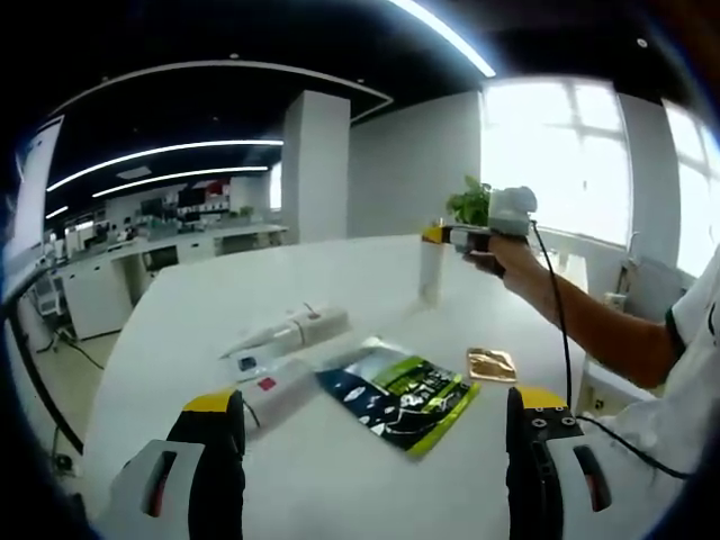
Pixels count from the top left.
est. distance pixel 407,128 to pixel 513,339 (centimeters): 334.8
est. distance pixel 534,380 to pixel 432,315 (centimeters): 21.0
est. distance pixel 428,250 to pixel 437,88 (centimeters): 312.9
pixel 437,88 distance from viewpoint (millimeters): 2209
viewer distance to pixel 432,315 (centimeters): 40.0
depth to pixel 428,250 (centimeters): 41.3
